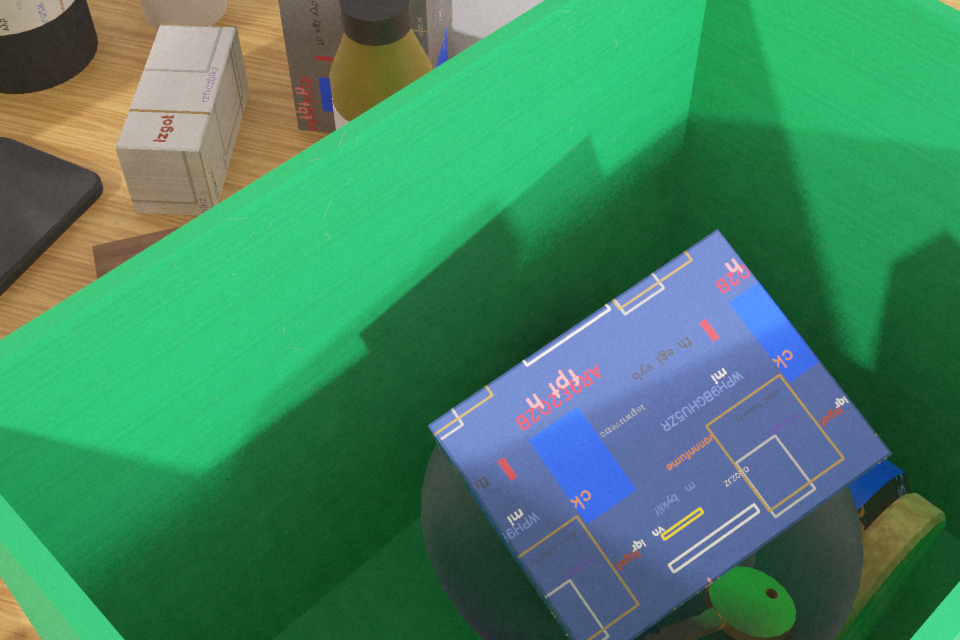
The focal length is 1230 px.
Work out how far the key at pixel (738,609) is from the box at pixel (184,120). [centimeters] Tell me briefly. Around 37.2cm.
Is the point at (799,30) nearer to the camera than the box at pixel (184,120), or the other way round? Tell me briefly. The point at (799,30), by the look of it.
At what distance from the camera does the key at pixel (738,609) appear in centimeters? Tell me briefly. Approximately 36.5cm.
